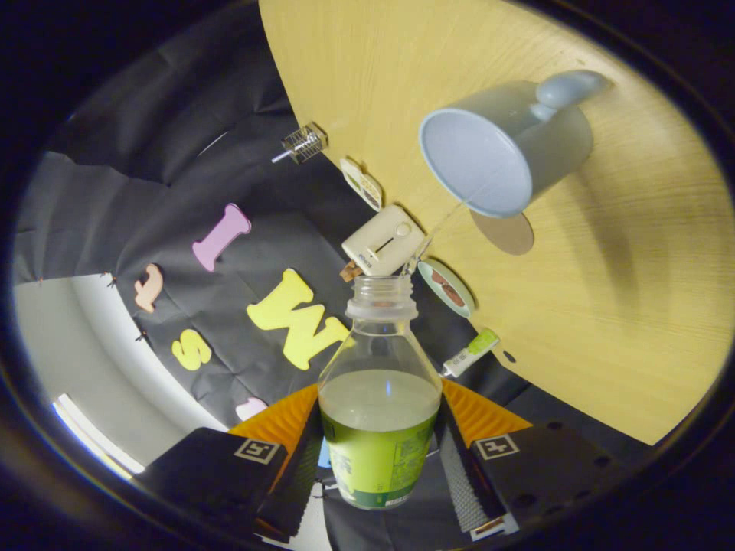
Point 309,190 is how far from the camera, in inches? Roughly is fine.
32in, roughly.
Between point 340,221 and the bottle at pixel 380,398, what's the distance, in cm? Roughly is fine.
It comes to 78cm.
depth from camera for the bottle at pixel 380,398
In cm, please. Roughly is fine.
Maybe 9cm.
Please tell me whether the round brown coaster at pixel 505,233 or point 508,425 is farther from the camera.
The round brown coaster at pixel 505,233 is more distant.
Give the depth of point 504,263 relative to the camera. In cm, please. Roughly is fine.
Looks like 33cm.
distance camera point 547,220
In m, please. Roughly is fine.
About 0.19m.
